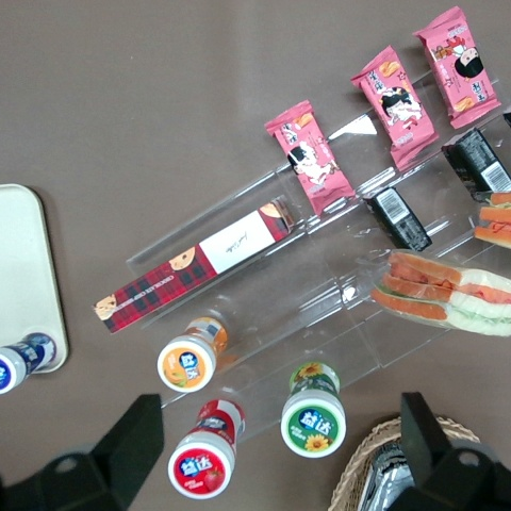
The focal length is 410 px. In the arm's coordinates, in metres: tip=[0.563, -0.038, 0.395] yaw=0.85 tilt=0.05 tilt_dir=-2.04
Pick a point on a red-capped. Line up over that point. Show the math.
Red-capped: pixel (201, 466)
Spot straight below the gripper: (320, 253)
Offset right in the image ≈ -0.096 m
Offset up in the image ≈ -0.152 m
Image right, in the arm's axes = (cos(yaw), sin(yaw)) = (cos(0.85), sin(0.85)) = (0.660, 0.751)
Image up, in the arm's axes = (-sin(yaw), cos(yaw)) = (-0.751, 0.660)
Move = offset right × image right + offset up × image up = -0.096 × (0.660, 0.751) + (-0.152) × (-0.751, 0.660) = (0.051, -0.172) m
Target = tip + move = (0.563, -0.038) + (0.051, -0.172) = (0.614, -0.210) m
Distance to move = √(0.051² + (-0.172)²) = 0.179 m
Lined up already (within 0.02 m)? 0.179 ≥ 0.02, so no
